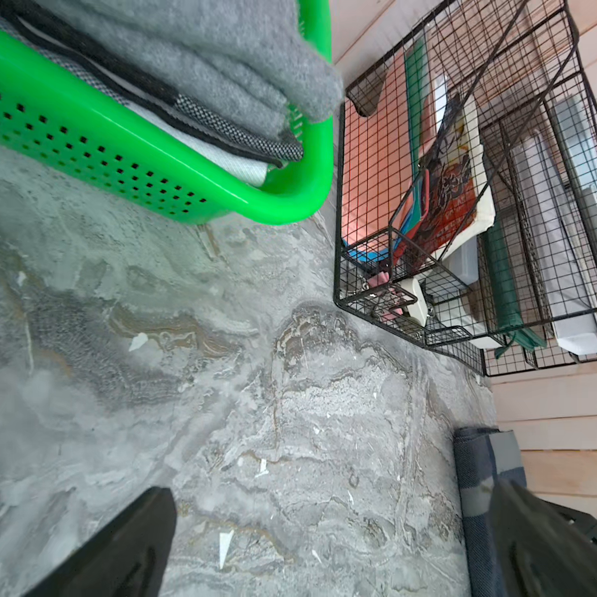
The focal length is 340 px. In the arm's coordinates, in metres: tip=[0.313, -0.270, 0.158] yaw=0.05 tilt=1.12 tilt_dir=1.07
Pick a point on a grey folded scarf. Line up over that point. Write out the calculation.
Grey folded scarf: pixel (228, 49)
Spot straight below the gripper: (142, 477)
Offset right in the image: about -0.042 m, ignoring height (the point only appears right of the landing spot because of the viewpoint)
Offset up in the image: about 0.166 m
Image right, in the arm's axes = (cos(yaw), sin(yaw)) = (cos(0.05), sin(0.05)) = (0.999, 0.050)
Image up, in the arm's axes = (-sin(yaw), cos(yaw)) = (-0.050, 0.999)
Move = offset right * image right + offset up * image up = -0.042 * (0.999, 0.050) + 0.166 * (-0.050, 0.999) = (-0.050, 0.164) m
Goal = tip + move = (0.313, -0.270) + (-0.050, 0.164) = (0.263, -0.106) m
Distance to move = sqrt((-0.050)^2 + 0.164^2) = 0.171 m
Already lined up (within 0.02 m)? 0.171 >= 0.02, so no
